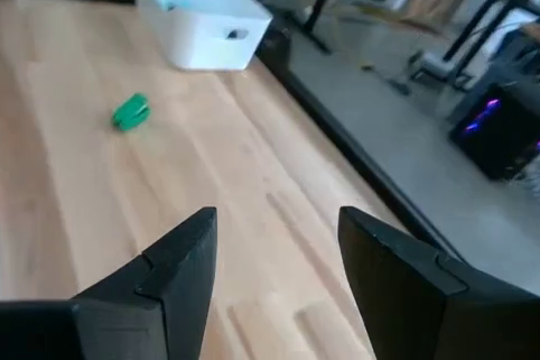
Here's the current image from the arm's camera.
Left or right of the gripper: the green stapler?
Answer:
To line up with the green stapler, the gripper must shift left.
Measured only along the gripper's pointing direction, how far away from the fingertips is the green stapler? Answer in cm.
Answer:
Counting only the direction the gripper points, the green stapler is ahead of the jaw tips by 25.1 cm.
